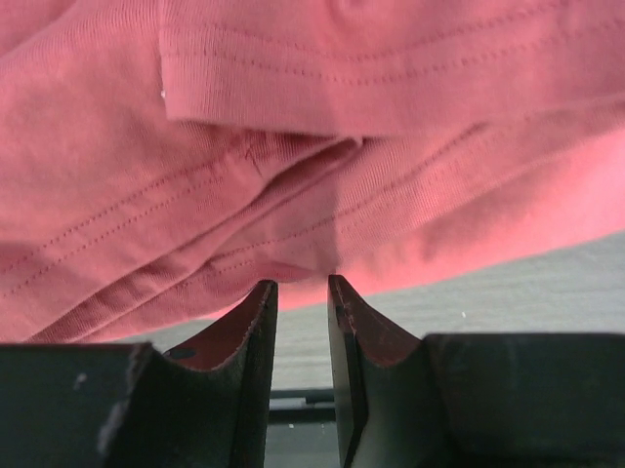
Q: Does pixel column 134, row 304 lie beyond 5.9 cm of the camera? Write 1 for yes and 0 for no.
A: 1
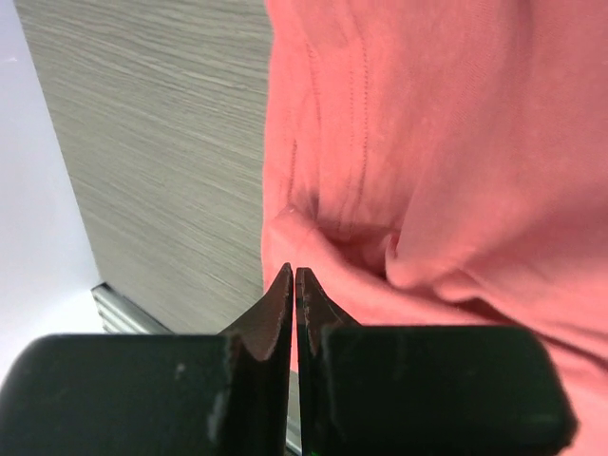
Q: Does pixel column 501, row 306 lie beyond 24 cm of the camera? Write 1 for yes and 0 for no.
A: 0
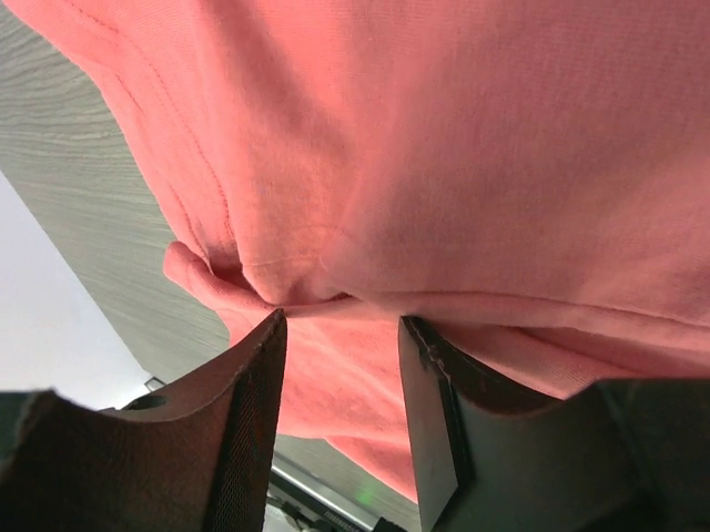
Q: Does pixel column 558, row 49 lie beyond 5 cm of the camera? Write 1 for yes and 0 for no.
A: 1
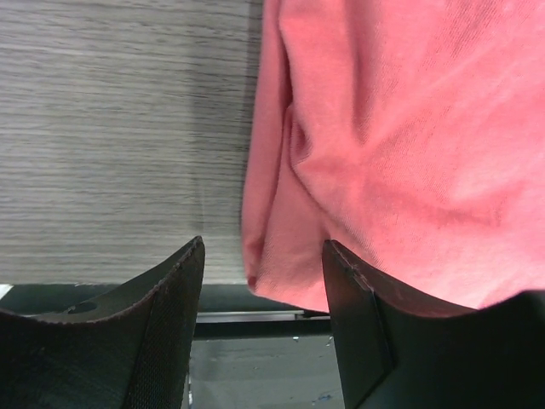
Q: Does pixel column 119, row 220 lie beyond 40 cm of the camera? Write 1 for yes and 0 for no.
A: 0
